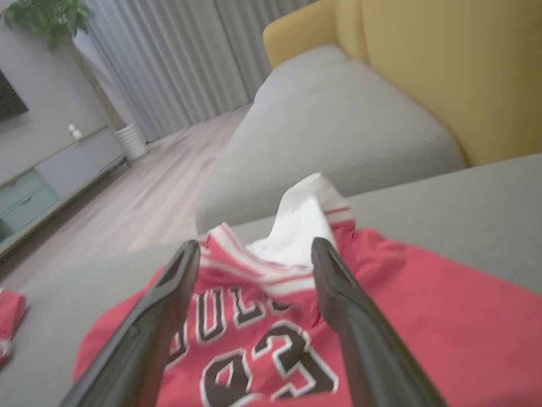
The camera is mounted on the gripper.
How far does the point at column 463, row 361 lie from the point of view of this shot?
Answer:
15.6 centimetres
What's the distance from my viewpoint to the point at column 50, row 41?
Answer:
273.7 centimetres
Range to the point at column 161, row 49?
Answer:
342.2 centimetres
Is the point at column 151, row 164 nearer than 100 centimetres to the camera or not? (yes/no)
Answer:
No
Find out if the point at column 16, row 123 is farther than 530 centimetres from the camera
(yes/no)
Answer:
No
